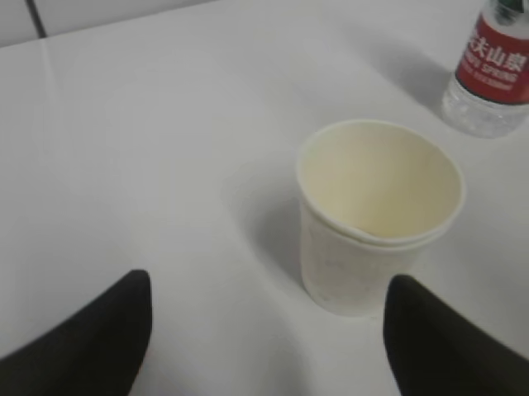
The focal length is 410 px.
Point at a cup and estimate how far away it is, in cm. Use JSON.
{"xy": [359, 160], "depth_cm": 19.9}
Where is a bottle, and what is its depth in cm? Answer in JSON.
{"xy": [485, 101], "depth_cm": 27.9}
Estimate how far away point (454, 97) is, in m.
0.297
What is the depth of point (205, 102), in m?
0.330
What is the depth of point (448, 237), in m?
0.241
